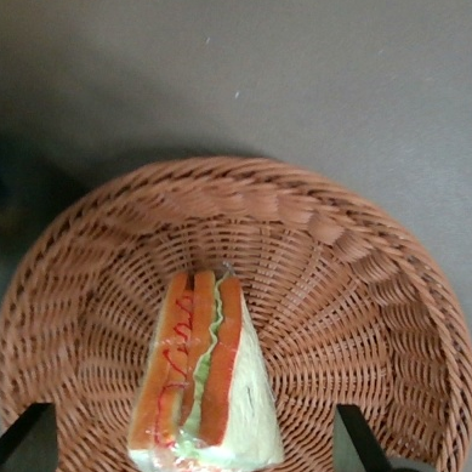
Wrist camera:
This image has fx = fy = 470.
<question>Along the gripper's axis, how far is the sandwich near [200, 388] ahead of the jaws (millimetres)?</question>
<answer>approximately 64 millimetres</answer>
<question>What three-part shift, in the hand's frame, reaches the basket near [364, 279] (millimetres)?</question>
<answer>right: 95 millimetres, up: 19 millimetres, forward: 136 millimetres</answer>
<question>Does the extended centerline of the gripper come within 10 millimetres of the sandwich near [200, 388]? (Y/N)</question>
<answer>N</answer>
